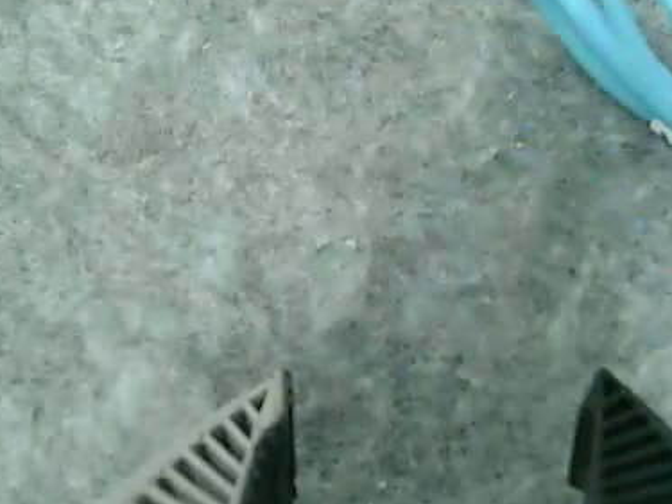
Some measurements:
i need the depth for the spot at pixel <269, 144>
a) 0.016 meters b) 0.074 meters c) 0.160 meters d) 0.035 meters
c)

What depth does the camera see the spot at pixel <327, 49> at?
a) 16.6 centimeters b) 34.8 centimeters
a)

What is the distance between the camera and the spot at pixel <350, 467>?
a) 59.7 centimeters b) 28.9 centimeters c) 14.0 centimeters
c)

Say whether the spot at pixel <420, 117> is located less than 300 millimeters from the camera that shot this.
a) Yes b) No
a)

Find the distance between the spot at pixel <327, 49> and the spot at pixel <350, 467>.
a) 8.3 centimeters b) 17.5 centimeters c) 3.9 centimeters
a)

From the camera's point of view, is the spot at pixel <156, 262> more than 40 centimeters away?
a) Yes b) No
b)

